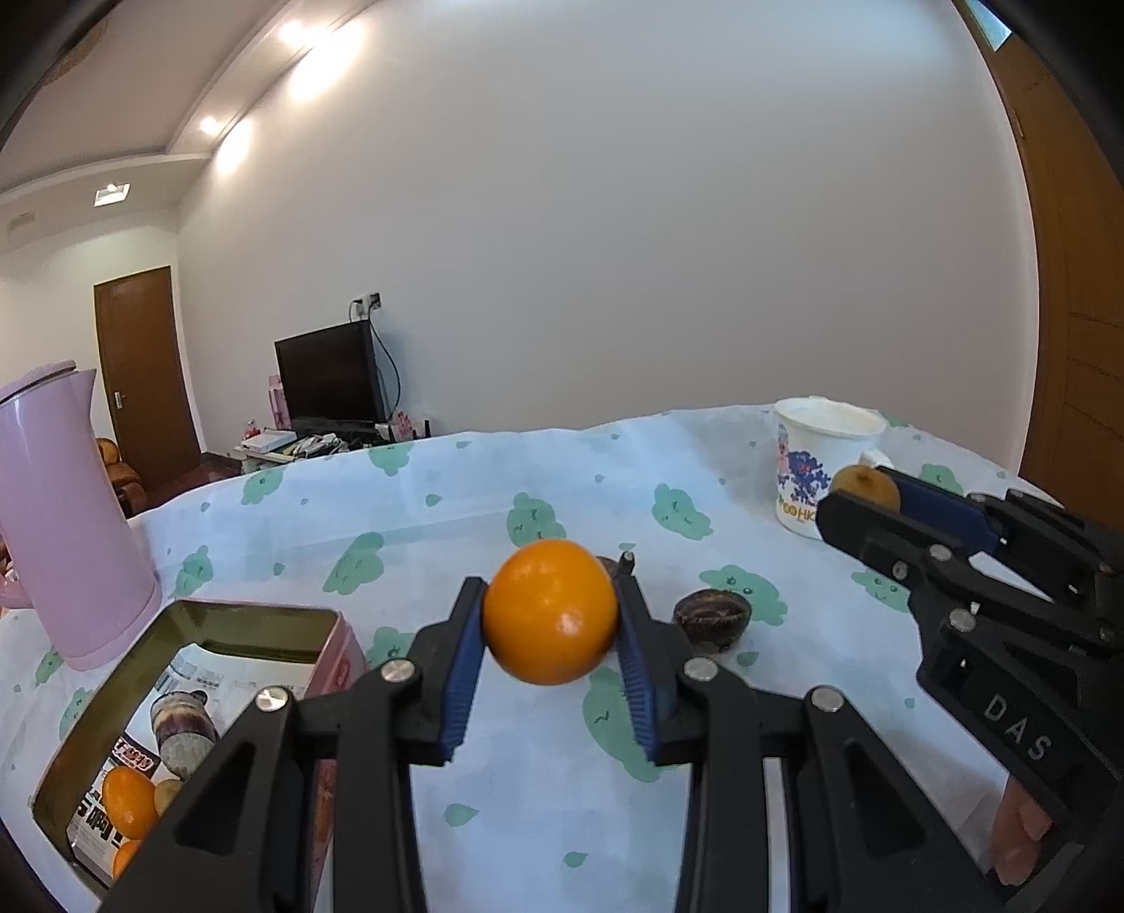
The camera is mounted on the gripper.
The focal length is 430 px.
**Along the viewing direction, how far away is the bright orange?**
~9.5 cm

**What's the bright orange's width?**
~3.3 cm

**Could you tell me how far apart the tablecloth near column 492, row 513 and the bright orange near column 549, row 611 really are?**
~25.7 cm

